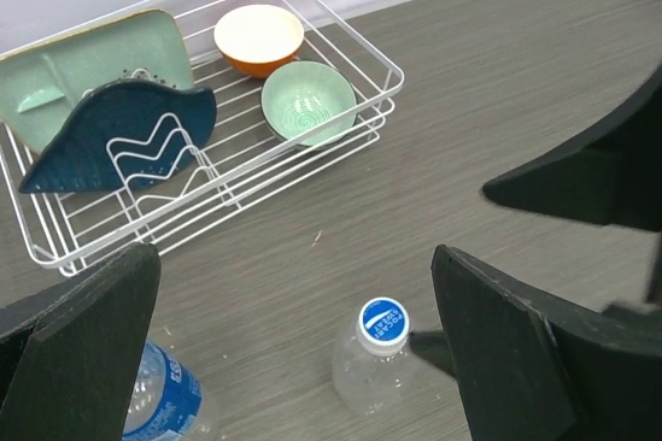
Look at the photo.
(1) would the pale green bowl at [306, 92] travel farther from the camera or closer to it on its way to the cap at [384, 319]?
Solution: closer
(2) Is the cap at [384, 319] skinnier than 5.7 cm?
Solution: yes
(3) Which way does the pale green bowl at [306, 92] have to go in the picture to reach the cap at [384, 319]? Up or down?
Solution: down
